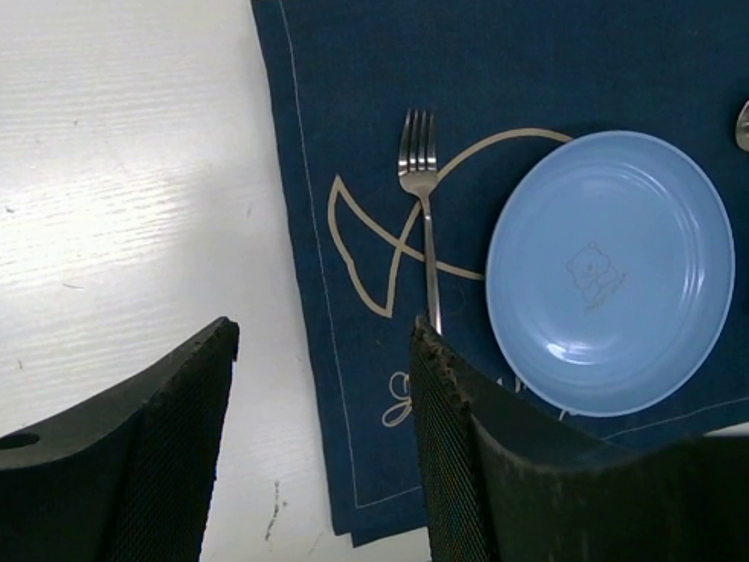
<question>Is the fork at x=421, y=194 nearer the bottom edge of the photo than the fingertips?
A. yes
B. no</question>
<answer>B.</answer>
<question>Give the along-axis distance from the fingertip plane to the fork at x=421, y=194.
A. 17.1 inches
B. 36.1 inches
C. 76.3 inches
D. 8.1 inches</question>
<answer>D.</answer>
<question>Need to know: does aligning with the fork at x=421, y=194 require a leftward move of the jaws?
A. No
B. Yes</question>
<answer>A.</answer>
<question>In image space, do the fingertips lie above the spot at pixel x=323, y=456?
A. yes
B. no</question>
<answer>A.</answer>
